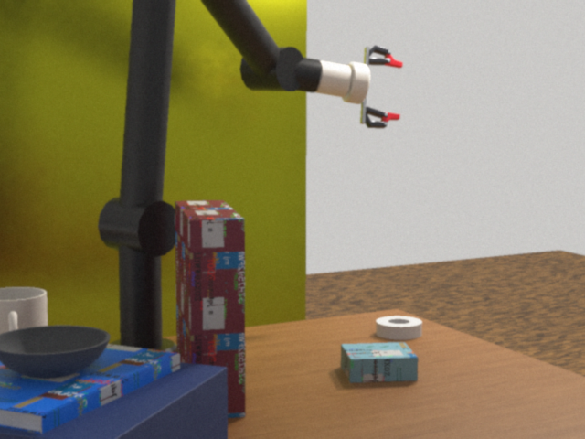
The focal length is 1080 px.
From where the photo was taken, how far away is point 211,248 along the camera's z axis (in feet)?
3.79

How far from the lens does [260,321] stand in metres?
2.00

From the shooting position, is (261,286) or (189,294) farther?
(261,286)

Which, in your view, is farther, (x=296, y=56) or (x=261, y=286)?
(x=261, y=286)

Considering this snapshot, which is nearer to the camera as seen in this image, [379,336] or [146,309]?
[146,309]

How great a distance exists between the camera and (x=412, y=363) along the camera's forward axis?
52.07 inches

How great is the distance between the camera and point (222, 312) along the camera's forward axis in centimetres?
116.8

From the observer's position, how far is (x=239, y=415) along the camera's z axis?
118.8cm

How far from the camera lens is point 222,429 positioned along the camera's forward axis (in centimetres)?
109.7

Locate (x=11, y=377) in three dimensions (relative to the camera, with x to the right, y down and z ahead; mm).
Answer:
(-261, 146, 1008)

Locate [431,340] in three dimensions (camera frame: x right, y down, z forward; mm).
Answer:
(198, 172, 1524)

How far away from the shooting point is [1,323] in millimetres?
1331

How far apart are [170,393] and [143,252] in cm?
33.2

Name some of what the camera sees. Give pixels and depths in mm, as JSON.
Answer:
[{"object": "bowl", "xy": [49, 344], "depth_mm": 1068}, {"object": "box", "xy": [212, 292], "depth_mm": 1163}, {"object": "book", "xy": [48, 397], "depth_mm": 946}]

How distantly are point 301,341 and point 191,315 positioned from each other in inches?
15.12

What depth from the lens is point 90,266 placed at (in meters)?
1.83

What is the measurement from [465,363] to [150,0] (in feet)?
2.00

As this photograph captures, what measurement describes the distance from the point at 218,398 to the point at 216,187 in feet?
2.87
